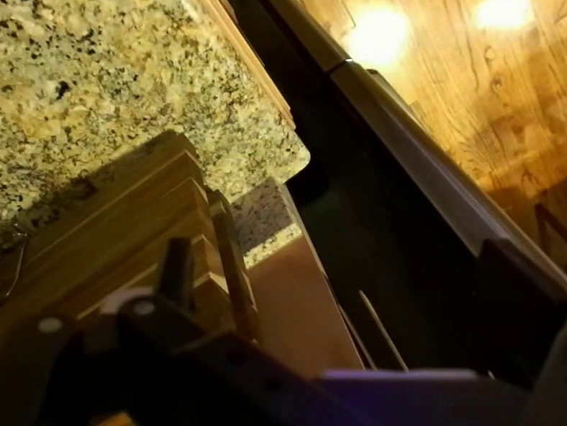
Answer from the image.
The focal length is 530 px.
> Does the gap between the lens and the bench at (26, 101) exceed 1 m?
no
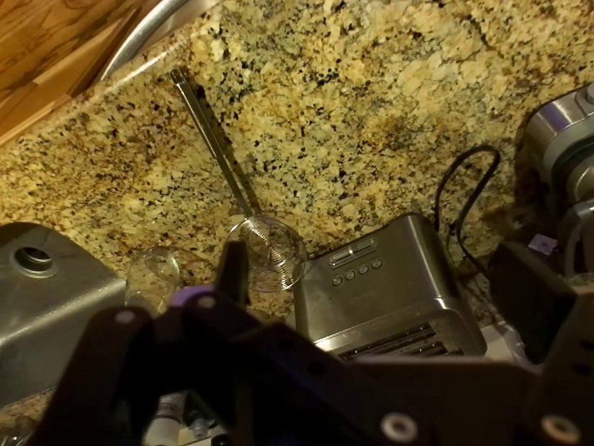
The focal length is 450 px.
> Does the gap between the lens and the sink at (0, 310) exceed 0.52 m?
yes
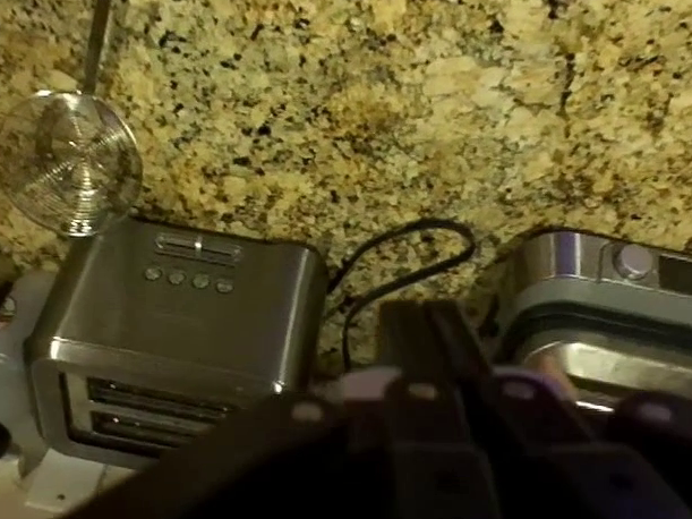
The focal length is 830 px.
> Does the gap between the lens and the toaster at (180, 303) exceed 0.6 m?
yes
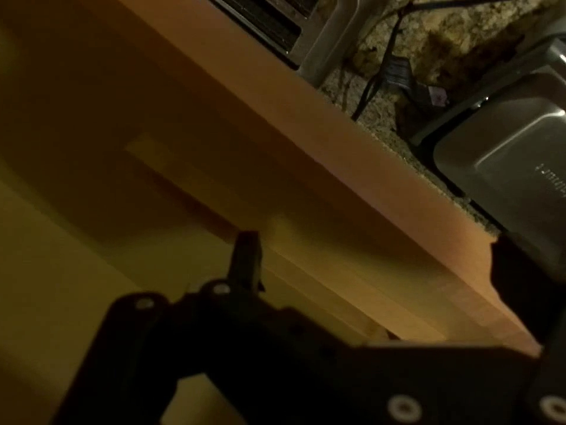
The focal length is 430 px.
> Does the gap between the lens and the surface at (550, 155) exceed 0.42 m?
yes
